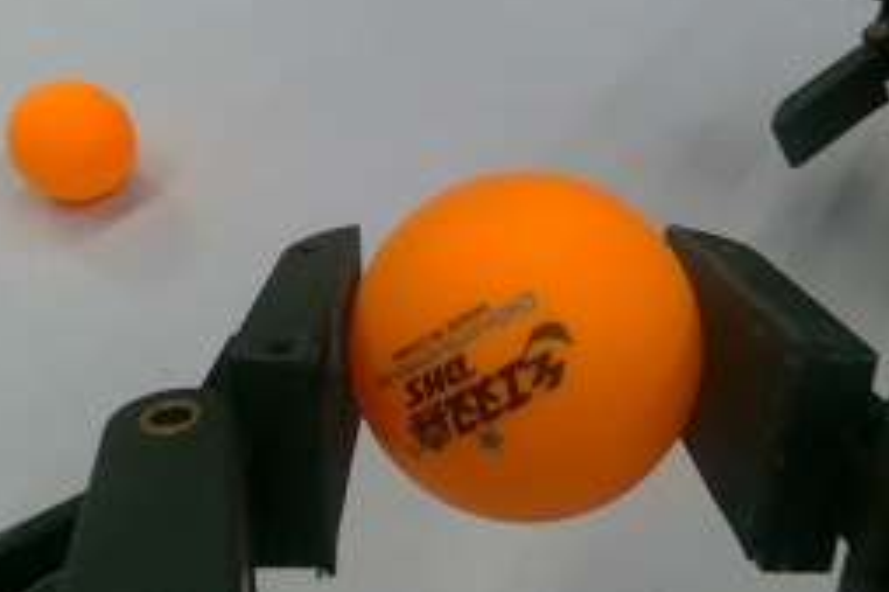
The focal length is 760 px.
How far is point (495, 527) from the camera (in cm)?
19.7
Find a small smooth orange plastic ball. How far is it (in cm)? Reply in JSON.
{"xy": [523, 355], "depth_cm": 8.2}
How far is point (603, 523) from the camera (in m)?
0.201
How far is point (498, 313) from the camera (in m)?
0.083
